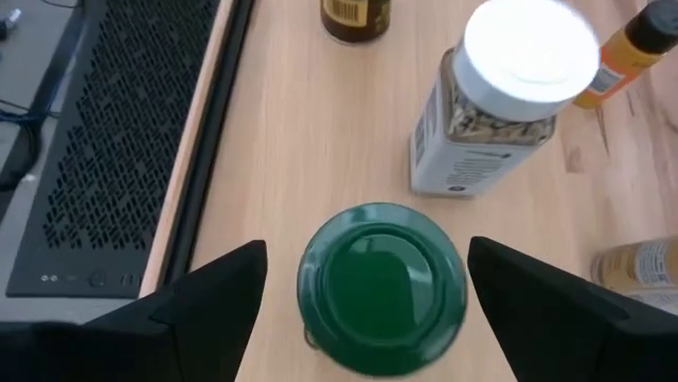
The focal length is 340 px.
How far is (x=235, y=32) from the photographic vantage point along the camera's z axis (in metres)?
0.399

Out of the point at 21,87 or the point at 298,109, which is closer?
the point at 298,109

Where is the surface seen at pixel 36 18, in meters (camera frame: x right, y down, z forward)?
(-1.167, -0.672, 1.304)

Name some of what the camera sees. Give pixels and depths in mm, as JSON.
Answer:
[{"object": "green-lidded jar", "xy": [382, 289], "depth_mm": 88}]

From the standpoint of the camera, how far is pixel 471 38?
112 millimetres

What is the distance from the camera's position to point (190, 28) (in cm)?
59.8

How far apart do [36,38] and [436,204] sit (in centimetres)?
171.1

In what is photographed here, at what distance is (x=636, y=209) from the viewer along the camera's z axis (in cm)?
35.9

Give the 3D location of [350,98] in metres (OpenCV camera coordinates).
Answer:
(0.006, -0.064, 0.227)

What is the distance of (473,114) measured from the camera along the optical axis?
0.123 m

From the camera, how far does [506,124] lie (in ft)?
0.404

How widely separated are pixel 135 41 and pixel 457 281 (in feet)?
2.275

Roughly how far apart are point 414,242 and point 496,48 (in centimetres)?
7.0

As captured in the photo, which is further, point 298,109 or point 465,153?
point 298,109

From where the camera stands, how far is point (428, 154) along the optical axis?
0.532ft

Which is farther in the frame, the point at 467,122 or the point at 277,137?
the point at 277,137

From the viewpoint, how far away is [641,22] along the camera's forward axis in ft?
0.996
